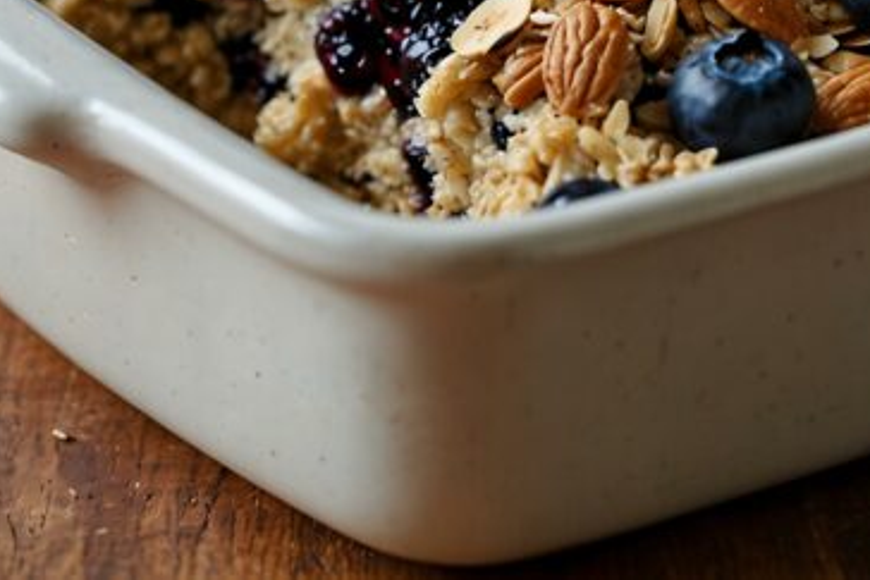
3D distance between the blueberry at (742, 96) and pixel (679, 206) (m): 0.03
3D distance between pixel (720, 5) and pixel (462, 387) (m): 0.07
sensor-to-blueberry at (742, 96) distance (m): 0.41
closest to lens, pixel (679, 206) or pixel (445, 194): pixel (679, 206)
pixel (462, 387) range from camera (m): 0.39
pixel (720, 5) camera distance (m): 0.44
